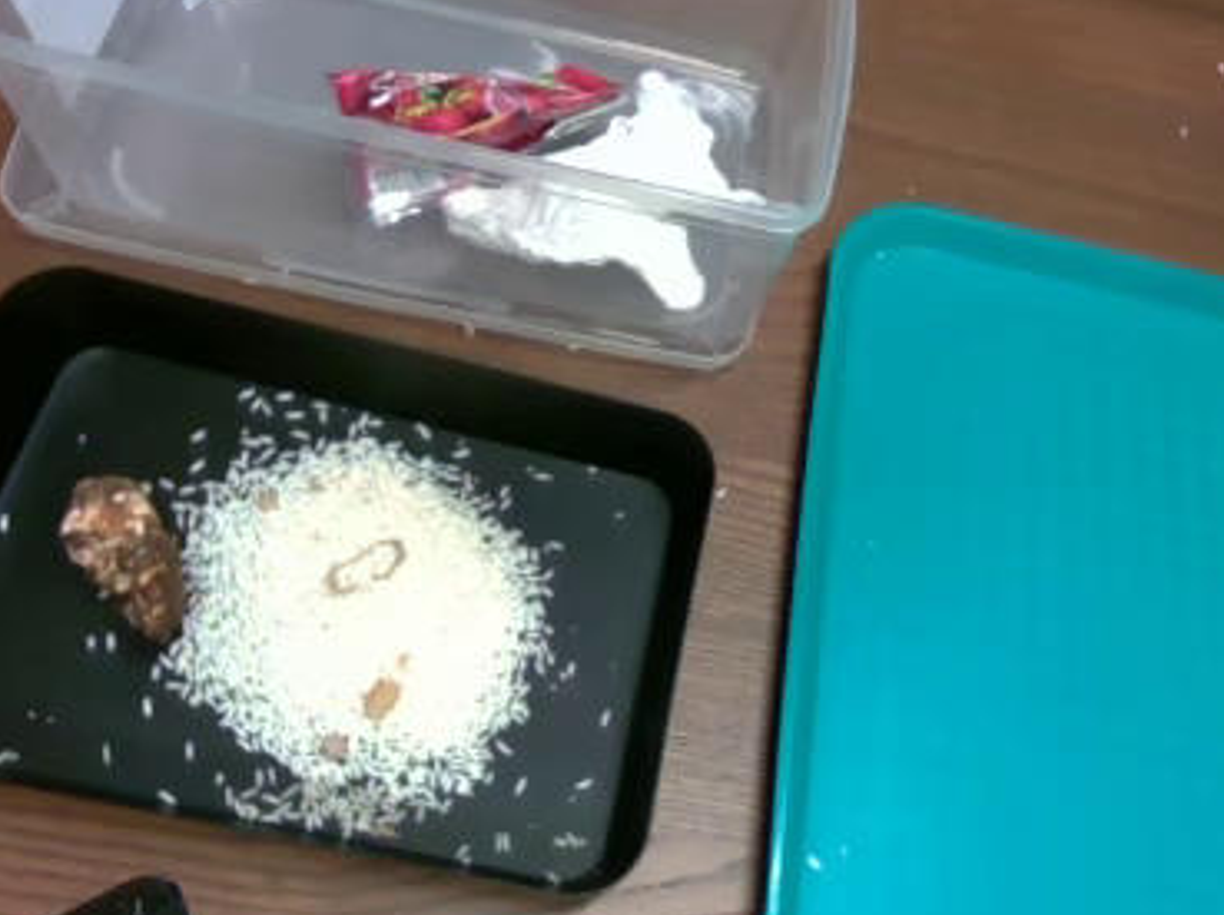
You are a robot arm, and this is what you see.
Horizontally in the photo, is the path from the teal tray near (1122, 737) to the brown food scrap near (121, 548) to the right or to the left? left
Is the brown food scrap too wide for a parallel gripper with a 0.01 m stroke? Yes
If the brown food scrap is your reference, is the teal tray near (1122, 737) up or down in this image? down
